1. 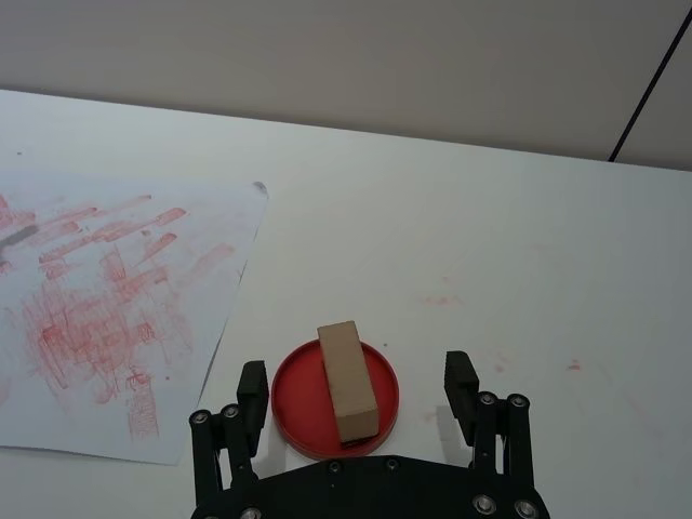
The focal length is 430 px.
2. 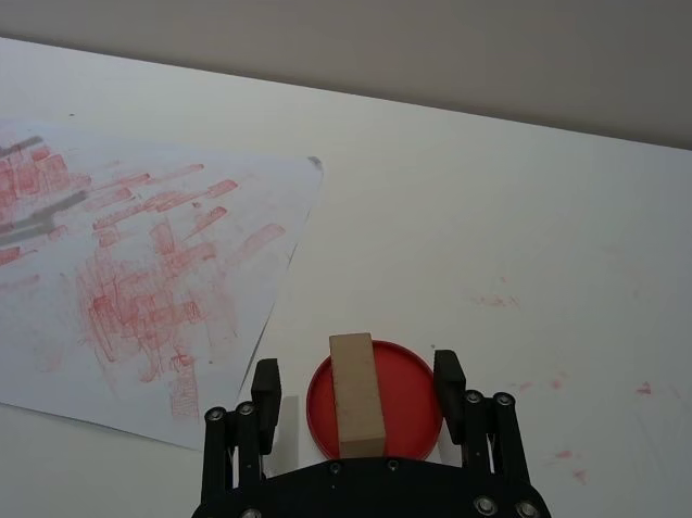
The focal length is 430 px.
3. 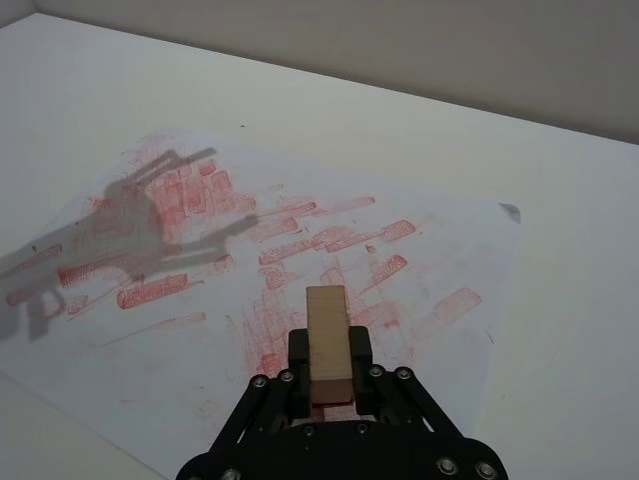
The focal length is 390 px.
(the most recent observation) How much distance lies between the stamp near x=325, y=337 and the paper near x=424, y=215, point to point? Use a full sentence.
The stamp near x=325, y=337 and the paper near x=424, y=215 are 11.6 centimeters apart.
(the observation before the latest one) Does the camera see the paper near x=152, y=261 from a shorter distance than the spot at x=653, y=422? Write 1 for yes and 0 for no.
0
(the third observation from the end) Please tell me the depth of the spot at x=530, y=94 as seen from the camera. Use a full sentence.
The distance from the camera to the spot at x=530, y=94 is 35.6 centimeters.
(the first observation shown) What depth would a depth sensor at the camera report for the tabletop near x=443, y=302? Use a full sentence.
The camera's distance to the tabletop near x=443, y=302 comes out to 26.8 centimeters.
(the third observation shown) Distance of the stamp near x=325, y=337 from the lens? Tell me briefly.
The stamp near x=325, y=337 is at a depth of 16.3 centimeters.
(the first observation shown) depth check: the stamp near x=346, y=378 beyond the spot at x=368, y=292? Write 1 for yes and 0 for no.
0
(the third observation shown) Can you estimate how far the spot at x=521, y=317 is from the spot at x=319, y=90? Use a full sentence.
The Euclidean distance from the spot at x=319, y=90 to the spot at x=521, y=317 measures 24.0 centimeters.
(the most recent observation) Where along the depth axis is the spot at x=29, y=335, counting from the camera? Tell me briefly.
The scene depth at the spot at x=29, y=335 is 21.1 centimeters.
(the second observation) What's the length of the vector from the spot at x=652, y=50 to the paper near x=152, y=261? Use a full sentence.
The paper near x=152, y=261 lies at a distance from the spot at x=652, y=50 of about 36.6 centimeters.
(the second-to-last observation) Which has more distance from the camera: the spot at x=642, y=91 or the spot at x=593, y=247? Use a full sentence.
In terms of distance to the camera, between the spot at x=593, y=247 and the spot at x=642, y=91 the larger belongs to the spot at x=642, y=91.
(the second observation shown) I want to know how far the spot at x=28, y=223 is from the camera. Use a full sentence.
Along the camera's viewing axis, the spot at x=28, y=223 is 27.6 centimeters out.
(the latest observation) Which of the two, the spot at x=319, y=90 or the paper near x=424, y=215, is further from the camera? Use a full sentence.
As for the spot at x=319, y=90 and the paper near x=424, y=215, the farther away is the spot at x=319, y=90.
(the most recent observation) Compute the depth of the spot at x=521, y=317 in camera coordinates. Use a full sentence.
The distance from the camera to the spot at x=521, y=317 is 19.8 centimeters.
